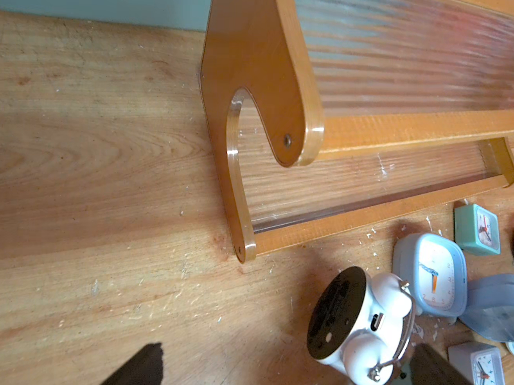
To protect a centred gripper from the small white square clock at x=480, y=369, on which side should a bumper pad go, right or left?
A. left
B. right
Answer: B
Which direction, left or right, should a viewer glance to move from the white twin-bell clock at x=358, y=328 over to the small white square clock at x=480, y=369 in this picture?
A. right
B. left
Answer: A
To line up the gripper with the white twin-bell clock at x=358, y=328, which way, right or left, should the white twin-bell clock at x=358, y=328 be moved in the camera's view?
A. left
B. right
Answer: A
